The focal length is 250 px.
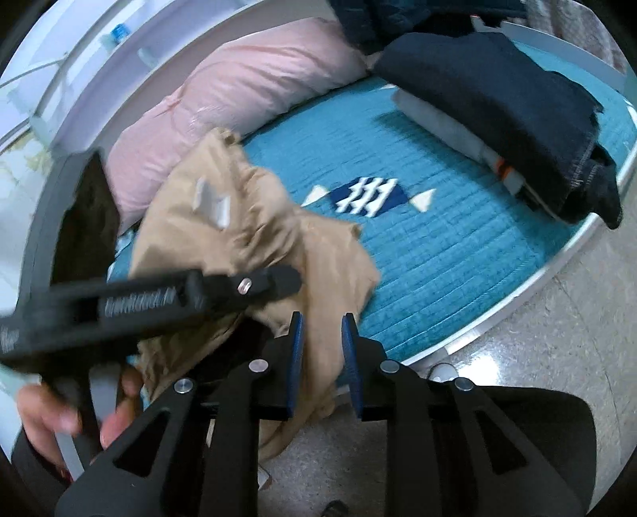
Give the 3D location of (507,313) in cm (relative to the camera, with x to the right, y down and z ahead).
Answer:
(16.0, 4.4, 16.0)

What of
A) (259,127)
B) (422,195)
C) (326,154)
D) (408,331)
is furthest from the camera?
(259,127)

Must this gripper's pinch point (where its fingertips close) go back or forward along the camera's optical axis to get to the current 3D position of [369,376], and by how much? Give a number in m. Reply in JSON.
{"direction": "back", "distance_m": 0.055}

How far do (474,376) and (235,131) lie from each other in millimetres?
799

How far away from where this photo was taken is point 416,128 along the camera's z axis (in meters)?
0.308

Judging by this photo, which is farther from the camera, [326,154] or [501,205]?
[326,154]

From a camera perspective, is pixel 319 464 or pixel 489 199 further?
pixel 319 464

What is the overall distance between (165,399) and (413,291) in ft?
0.634

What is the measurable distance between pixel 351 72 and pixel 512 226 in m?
0.480

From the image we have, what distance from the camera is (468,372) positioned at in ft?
1.508

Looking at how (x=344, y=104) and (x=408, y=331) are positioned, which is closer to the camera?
(x=408, y=331)

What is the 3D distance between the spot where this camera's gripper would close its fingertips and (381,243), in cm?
13.5

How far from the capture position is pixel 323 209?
294 mm

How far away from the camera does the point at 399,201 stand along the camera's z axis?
253mm

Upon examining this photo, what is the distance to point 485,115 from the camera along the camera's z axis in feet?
0.533

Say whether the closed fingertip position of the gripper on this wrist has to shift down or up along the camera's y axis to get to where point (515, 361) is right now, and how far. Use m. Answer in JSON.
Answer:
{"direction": "down", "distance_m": 0.204}

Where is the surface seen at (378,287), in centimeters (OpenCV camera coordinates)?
(5.3, 2.3, 21.6)

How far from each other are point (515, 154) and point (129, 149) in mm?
831

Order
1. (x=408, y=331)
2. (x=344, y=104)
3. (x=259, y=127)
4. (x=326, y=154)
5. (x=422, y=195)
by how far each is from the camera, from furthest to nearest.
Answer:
(x=259, y=127)
(x=344, y=104)
(x=326, y=154)
(x=422, y=195)
(x=408, y=331)

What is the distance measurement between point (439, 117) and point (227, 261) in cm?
28.4

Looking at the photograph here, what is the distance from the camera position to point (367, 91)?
1.440 ft

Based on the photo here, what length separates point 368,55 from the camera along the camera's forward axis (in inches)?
14.47

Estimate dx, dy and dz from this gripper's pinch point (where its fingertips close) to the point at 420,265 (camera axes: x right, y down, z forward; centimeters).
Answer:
(9.0, -3.3, 7.9)

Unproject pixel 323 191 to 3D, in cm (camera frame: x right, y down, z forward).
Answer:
(0.6, -9.1, 31.2)

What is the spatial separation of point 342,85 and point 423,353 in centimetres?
57.5

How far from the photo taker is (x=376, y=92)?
420mm

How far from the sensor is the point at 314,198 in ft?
1.024
